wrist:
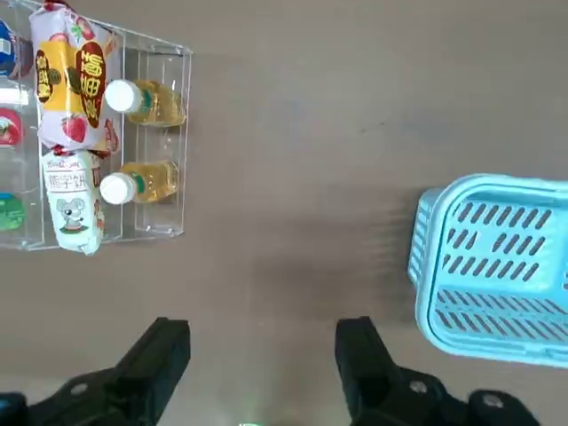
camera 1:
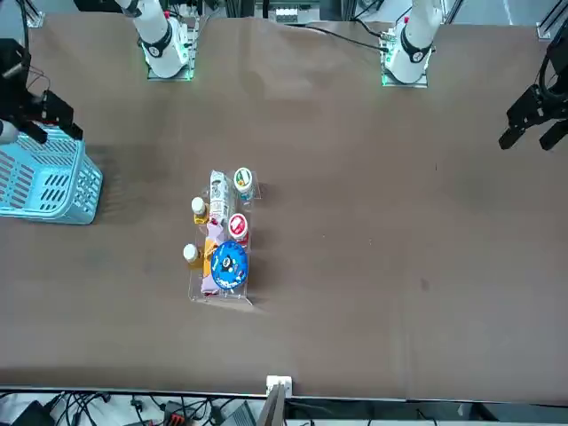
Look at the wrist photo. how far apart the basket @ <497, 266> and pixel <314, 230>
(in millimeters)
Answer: about 329 millimeters
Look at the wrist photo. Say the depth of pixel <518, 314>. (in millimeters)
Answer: about 528 millimeters
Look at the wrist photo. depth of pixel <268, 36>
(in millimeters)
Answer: about 554 millimeters
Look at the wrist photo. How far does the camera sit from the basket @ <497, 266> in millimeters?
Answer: about 601 millimeters
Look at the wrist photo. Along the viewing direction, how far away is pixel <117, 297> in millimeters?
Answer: about 654 millimeters
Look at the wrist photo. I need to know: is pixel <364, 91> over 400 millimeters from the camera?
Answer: yes
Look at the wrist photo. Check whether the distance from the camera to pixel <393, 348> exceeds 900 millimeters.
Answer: no
